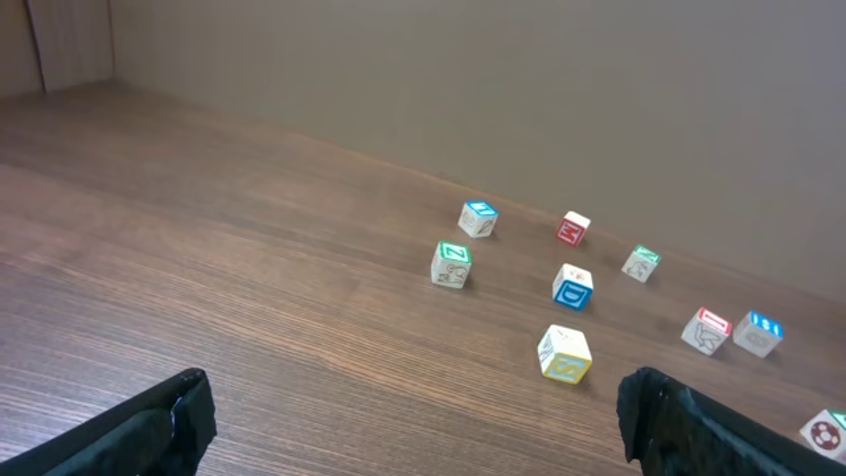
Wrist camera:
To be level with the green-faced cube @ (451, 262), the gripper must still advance 27.3 cm.
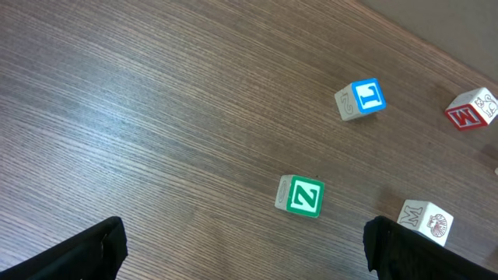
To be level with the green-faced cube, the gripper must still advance 9.7 cm.
